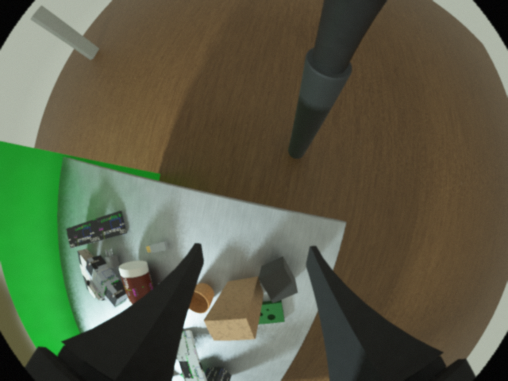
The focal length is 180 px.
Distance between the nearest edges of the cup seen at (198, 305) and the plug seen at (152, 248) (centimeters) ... 8.1
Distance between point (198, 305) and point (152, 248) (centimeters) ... 13.5
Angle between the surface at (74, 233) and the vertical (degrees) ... 70
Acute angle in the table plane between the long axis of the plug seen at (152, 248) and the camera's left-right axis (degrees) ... 16
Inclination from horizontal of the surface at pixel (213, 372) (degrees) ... 90
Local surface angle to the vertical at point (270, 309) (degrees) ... 89
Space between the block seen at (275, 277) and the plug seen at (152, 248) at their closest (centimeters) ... 17.0
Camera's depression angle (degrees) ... 82
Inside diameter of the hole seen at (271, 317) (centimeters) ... 1.4
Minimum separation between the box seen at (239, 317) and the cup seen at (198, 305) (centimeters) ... 2.9
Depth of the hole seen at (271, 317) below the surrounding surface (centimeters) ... 0.7
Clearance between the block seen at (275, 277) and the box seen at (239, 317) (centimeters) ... 1.3
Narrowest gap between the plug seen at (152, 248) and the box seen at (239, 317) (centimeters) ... 12.2
